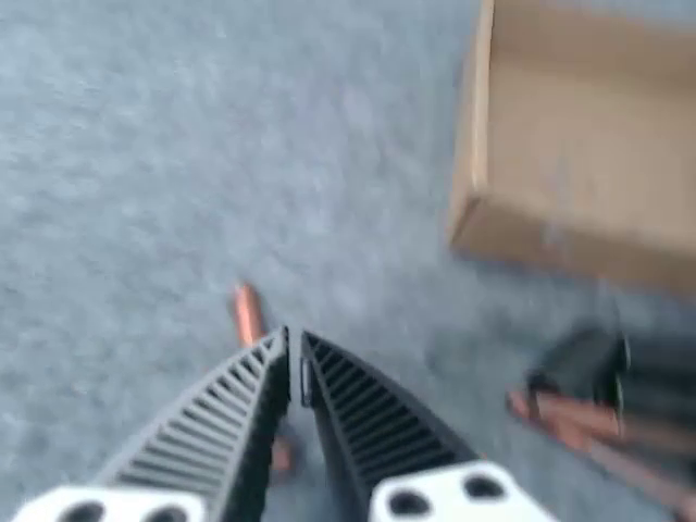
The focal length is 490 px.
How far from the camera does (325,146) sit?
21.8 cm

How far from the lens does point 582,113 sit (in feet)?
0.78

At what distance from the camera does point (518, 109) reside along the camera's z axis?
0.24 metres

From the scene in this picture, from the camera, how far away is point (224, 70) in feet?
0.78

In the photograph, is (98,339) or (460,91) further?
(460,91)

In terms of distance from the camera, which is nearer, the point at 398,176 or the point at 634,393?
the point at 634,393

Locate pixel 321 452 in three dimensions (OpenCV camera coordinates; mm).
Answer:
(-8, 61, 160)

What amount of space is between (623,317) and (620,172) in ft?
0.24

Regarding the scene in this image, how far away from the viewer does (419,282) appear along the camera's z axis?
0.625ft

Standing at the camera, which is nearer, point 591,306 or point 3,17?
point 591,306

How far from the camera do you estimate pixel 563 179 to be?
220 millimetres

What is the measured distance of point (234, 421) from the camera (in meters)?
0.09

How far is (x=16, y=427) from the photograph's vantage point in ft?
0.52

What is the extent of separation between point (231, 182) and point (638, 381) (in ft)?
0.56

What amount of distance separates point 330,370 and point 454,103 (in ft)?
0.55

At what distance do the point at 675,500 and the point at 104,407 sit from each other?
186 mm

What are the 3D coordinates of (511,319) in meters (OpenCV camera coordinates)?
(0.062, 0.020, 0.185)
